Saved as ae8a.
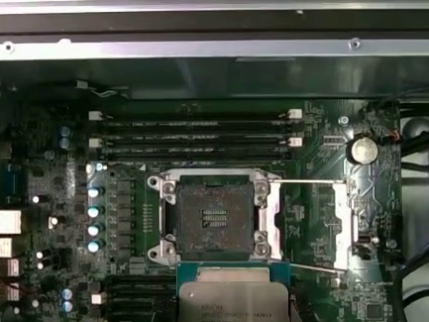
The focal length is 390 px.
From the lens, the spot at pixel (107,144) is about 295 millimeters away.
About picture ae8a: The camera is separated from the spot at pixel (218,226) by 298 millimeters.
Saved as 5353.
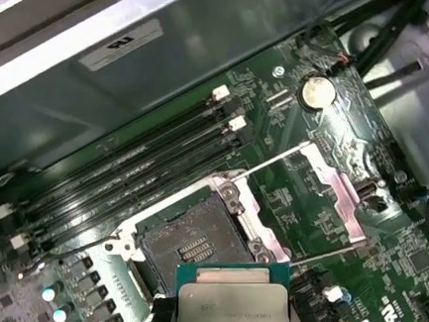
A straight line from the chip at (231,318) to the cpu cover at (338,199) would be 125 millimeters long.
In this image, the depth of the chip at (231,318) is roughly 150 millimeters.
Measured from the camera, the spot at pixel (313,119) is 248 millimeters away.
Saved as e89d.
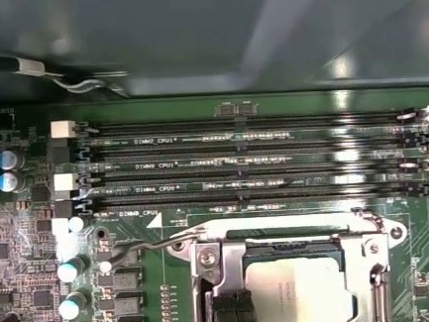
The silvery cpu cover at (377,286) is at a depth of 164 millimeters.
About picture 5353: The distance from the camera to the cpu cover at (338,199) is 247 millimeters.
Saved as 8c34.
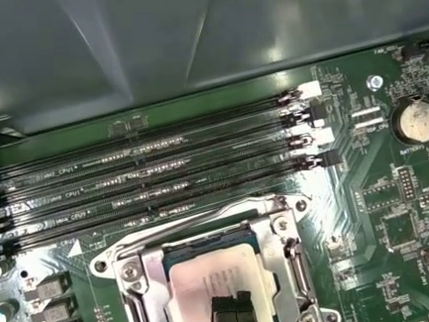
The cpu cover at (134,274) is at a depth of 167 millimeters.
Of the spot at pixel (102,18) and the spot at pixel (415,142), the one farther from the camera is the spot at pixel (415,142).
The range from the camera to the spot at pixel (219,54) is 130 millimeters.
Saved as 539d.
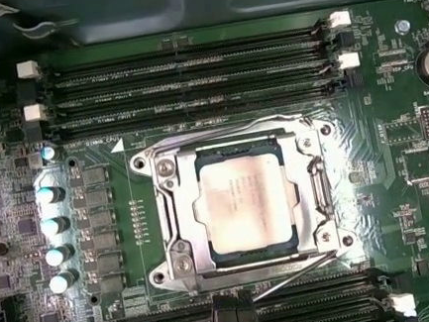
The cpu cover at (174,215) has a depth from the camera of 187 millimeters.
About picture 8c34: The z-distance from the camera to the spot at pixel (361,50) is 182 millimeters.
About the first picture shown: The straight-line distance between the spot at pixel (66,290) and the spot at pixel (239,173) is 158 millimeters.
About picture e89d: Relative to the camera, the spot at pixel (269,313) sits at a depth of 161 millimeters.
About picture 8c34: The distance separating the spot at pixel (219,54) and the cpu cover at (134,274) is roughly 98 millimeters.
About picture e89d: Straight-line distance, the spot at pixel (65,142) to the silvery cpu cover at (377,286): 139 millimeters.
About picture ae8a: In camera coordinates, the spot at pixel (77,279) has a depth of 303 millimeters.
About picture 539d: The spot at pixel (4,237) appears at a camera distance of 185 millimeters.
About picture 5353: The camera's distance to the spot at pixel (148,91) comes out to 211 millimeters.
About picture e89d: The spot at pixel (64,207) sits 147 millimeters from the camera.
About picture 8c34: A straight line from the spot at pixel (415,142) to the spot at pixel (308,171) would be 54 millimeters long.
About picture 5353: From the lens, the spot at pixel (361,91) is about 248 millimeters away.
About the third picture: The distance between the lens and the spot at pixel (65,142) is 149 millimeters.
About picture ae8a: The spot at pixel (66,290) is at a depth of 297 millimeters.
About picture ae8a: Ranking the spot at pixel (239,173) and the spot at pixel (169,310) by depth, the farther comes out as the spot at pixel (239,173).
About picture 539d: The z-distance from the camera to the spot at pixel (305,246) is 188 millimeters.
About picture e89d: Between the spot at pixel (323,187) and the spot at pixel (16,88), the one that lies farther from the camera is the spot at pixel (323,187).
